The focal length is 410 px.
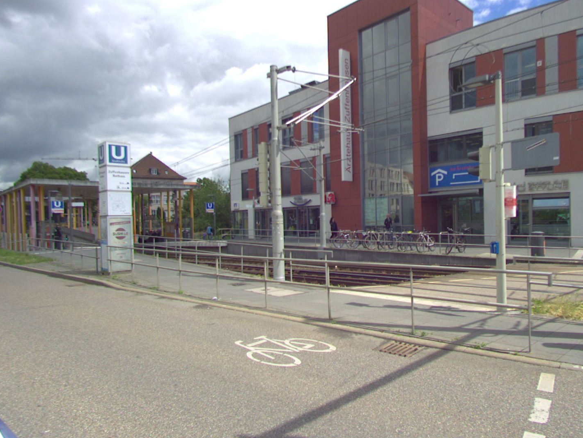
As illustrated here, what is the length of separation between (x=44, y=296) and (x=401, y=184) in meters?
20.9

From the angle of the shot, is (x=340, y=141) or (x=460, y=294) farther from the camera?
(x=340, y=141)

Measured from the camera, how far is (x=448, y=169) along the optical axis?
24164 mm

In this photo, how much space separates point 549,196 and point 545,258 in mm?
17209

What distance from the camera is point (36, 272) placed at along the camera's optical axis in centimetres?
1566

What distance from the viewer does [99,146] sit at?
43.7ft

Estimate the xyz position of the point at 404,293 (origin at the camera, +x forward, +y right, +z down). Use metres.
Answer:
(9.50, 2.69, 1.71)

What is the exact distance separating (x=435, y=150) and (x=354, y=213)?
691cm

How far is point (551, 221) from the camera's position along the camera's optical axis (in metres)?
45.7

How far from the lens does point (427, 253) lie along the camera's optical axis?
1936cm

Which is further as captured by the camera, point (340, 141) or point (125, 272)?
point (340, 141)

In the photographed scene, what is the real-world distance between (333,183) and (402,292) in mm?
20924

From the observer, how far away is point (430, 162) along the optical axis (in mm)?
25215

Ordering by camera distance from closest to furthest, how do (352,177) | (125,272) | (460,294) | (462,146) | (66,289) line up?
(460,294)
(66,289)
(125,272)
(462,146)
(352,177)

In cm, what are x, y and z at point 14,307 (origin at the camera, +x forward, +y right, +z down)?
(872, -559, 173)

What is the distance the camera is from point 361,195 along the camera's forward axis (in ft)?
93.0

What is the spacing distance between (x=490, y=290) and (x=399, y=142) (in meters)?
17.9

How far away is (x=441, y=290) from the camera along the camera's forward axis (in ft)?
31.9

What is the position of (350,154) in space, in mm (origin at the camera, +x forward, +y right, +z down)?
(28535, 4152, -4415)

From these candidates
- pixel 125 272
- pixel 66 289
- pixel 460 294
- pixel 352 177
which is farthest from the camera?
pixel 352 177

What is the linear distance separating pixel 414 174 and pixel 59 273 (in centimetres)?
1919

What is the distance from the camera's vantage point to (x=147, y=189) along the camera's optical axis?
1464 inches

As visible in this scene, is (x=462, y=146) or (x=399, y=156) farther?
(x=399, y=156)
